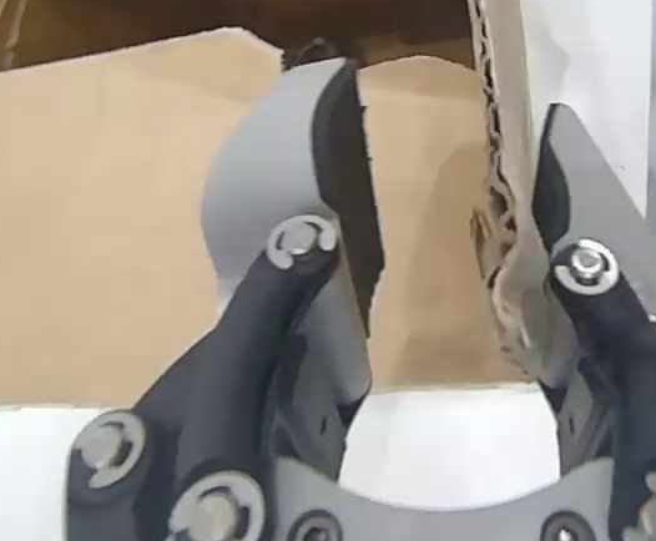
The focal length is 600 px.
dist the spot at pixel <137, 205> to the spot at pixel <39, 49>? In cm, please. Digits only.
14.7
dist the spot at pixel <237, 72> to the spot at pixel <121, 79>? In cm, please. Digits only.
4.9
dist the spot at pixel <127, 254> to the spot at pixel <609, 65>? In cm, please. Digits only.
29.1
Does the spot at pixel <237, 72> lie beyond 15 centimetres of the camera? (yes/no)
yes
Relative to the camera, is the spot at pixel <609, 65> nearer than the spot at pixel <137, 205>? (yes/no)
no
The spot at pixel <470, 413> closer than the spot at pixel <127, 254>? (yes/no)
no
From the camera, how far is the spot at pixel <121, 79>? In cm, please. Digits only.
23.0
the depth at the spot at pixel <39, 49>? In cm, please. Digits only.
31.0
